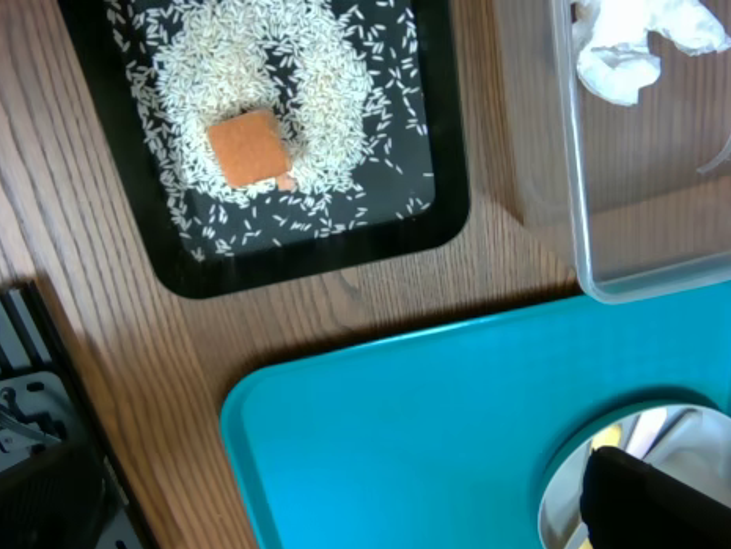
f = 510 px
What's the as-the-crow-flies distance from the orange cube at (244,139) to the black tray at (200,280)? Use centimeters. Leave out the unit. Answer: 9.6
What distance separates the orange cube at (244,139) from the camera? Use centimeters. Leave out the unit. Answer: 28.2
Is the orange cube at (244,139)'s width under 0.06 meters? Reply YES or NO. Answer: YES.
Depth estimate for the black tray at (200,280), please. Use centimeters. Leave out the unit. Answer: 32.5
